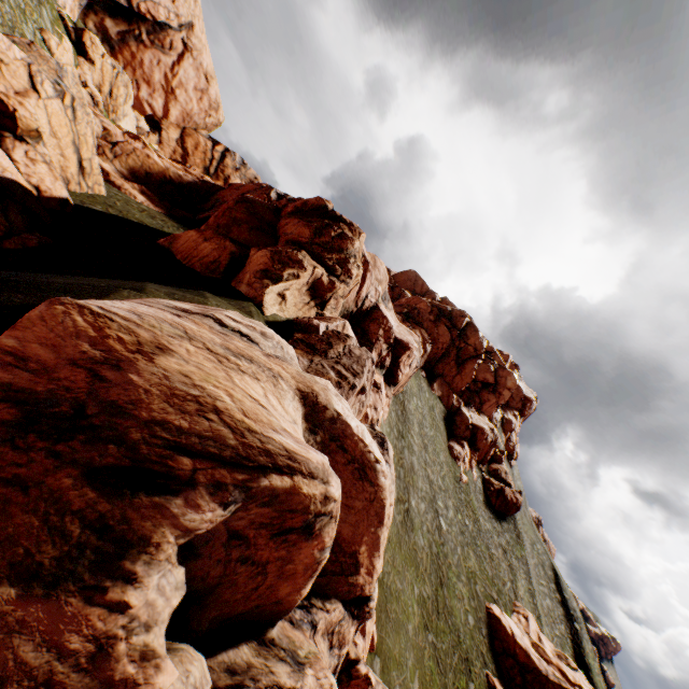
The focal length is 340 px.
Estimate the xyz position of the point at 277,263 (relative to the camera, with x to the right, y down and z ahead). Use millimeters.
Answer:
(-3084, -3725, 15789)

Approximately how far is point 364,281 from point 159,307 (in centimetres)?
2141

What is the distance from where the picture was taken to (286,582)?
4.95m

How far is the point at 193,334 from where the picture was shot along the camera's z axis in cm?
637

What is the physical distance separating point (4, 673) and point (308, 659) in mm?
4092

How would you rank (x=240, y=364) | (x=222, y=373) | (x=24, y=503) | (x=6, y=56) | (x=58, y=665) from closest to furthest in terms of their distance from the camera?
(x=58, y=665) → (x=24, y=503) → (x=222, y=373) → (x=240, y=364) → (x=6, y=56)

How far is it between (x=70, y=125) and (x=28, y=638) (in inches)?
1209

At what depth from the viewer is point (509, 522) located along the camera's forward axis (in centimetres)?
5409

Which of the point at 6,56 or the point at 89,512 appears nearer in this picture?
the point at 89,512

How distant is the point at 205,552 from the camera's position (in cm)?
398

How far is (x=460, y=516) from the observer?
4334cm

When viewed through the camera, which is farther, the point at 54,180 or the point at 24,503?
the point at 54,180

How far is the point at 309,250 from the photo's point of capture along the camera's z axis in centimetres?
1802

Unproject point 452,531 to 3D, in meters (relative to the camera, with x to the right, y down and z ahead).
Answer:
(12.33, 21.28, 39.25)

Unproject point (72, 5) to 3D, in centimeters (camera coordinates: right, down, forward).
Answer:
(-3354, -4177, 4250)

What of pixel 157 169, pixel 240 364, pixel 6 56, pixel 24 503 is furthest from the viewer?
pixel 157 169

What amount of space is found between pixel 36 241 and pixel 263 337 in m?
14.7

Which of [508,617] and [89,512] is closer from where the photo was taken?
[89,512]

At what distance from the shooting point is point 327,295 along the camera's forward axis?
18.9 m

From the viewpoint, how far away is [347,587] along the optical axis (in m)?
6.85

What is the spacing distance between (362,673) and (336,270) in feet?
59.0

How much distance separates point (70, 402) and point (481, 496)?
5759 centimetres

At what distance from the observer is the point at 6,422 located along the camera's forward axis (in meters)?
3.93
